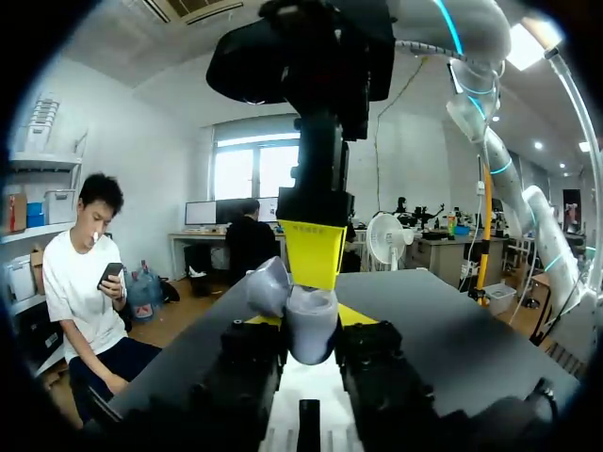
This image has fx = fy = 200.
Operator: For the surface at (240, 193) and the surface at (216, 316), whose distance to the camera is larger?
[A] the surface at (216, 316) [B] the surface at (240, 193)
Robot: [B]
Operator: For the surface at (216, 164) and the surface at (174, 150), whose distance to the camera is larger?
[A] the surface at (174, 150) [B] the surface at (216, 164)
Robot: [B]
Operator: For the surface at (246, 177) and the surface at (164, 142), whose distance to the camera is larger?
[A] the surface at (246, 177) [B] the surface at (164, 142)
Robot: [A]
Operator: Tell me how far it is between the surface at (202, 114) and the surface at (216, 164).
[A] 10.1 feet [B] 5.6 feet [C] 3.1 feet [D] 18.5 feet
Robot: [C]
